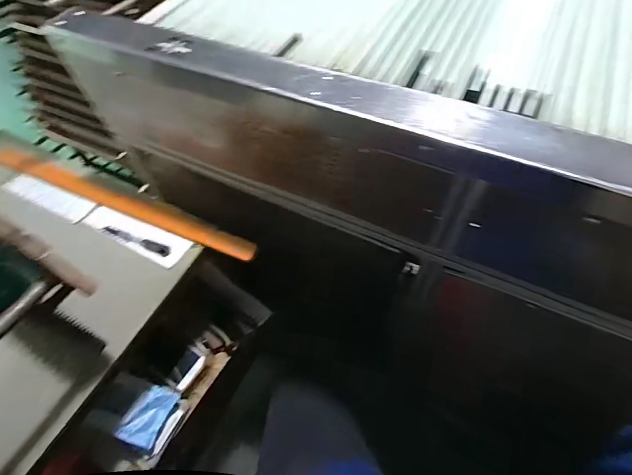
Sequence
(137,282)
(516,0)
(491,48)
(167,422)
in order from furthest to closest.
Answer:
(167,422), (137,282), (516,0), (491,48)

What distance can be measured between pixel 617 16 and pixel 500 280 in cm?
35.7

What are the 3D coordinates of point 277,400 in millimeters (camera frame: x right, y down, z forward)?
(-82, 346, 757)

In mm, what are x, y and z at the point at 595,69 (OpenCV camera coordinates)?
(309, -185, 395)

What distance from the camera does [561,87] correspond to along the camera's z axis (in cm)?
39.3

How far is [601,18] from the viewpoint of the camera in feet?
1.47

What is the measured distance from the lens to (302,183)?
1.618 feet

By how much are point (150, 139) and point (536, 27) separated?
0.58 metres

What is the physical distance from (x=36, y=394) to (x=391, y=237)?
54.3 centimetres

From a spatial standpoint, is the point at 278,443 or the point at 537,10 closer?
the point at 537,10

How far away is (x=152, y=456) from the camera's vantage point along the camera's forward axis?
63.3 centimetres

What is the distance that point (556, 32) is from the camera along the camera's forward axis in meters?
0.44

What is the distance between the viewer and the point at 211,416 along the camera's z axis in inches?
37.98

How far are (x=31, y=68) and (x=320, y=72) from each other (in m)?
0.87

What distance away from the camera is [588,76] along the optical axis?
392mm

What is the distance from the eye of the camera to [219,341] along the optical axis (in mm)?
747

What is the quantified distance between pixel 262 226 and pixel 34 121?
0.67 meters

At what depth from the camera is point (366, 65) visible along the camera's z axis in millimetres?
414

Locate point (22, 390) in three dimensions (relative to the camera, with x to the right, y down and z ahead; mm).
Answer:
(-405, 212, 494)

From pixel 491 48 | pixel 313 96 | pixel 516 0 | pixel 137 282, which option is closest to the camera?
pixel 313 96

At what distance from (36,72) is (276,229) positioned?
723 mm

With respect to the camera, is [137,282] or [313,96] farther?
[137,282]
